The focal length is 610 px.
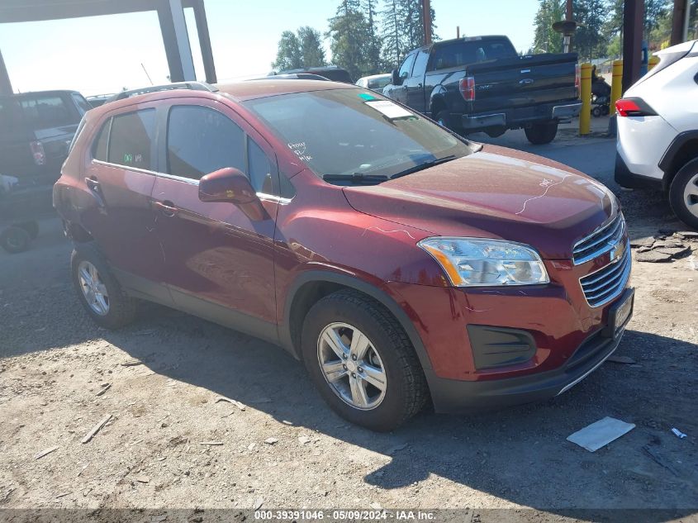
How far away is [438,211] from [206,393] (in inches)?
77.5

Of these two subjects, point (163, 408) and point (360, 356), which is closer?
point (360, 356)

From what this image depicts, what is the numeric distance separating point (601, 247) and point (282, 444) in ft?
6.31

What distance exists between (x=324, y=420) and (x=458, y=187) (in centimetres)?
148

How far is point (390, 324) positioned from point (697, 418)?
160cm

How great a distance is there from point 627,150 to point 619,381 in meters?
3.33

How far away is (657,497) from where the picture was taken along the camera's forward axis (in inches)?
98.9

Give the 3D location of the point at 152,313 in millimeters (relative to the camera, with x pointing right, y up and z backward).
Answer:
(-1739, -460, -5383)

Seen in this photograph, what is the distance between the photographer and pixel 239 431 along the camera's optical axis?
3389 mm

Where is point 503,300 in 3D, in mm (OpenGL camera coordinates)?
(682, -172, -2688)

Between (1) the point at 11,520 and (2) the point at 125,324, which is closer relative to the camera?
(1) the point at 11,520

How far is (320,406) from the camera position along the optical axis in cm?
356

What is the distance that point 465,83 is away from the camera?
32.0ft

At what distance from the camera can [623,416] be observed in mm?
3098

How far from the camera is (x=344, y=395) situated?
129 inches

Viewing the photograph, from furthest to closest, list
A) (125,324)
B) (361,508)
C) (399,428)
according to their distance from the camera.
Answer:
(125,324) > (399,428) > (361,508)

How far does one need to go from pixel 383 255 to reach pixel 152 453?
1.68 meters

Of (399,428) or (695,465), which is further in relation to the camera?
(399,428)

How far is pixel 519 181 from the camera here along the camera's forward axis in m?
3.30

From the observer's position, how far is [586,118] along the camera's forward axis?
40.0ft

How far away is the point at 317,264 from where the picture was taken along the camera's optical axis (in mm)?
3072

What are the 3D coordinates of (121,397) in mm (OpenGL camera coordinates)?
(-1481, -889, -3967)

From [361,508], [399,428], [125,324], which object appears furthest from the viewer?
[125,324]
